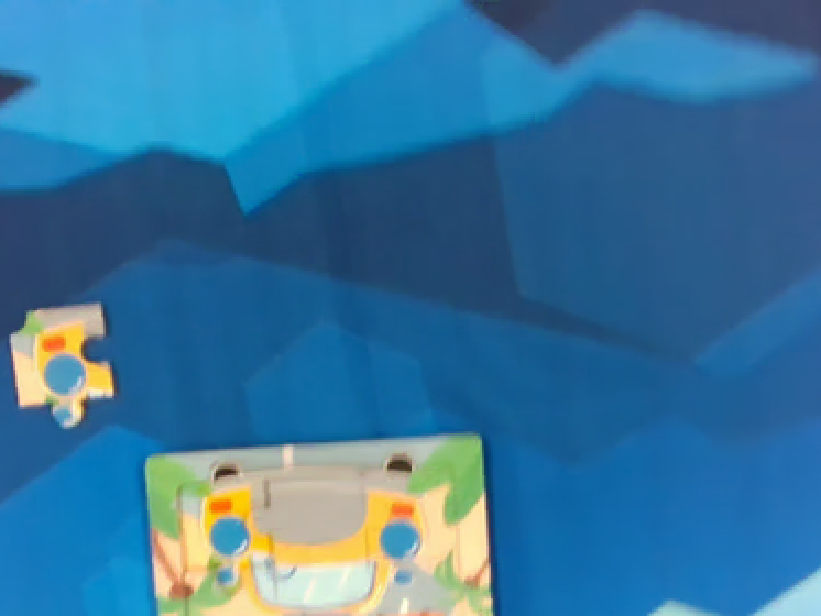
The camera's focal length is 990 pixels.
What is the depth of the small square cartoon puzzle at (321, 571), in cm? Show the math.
Real size ~ 14.8 cm
Edges: (155, 583), (489, 560)
Size in pixels = sqrt((489 - 155)**2 + (583 - 560)**2) = 335 px
Depth = focal length * real size / size in pixels = 990 * 14.8 / 335 = 43.7 cm
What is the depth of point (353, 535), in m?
0.437
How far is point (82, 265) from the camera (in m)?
0.430
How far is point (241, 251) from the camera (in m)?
0.428
